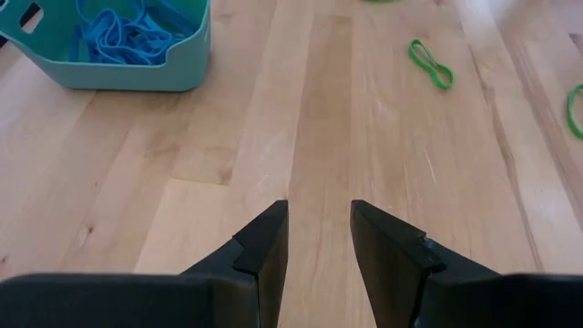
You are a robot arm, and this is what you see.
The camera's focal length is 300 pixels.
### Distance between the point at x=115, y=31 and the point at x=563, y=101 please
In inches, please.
Approximately 17.8 inches.

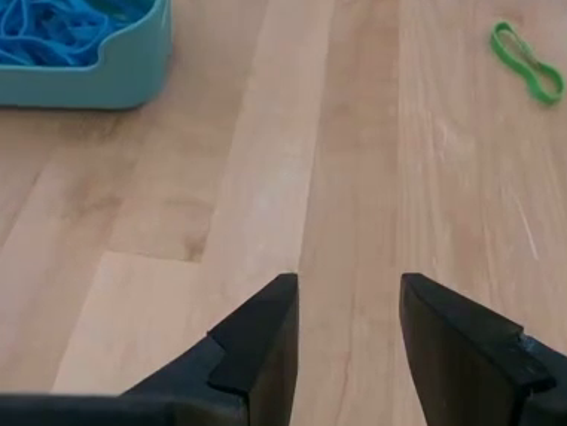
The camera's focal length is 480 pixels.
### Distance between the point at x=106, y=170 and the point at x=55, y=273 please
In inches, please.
Approximately 2.4 inches.

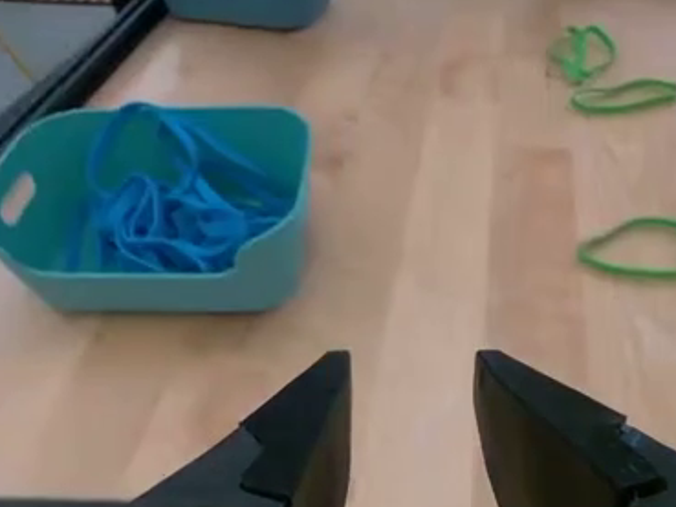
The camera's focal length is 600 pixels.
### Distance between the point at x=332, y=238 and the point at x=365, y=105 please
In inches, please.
Approximately 5.3 inches.

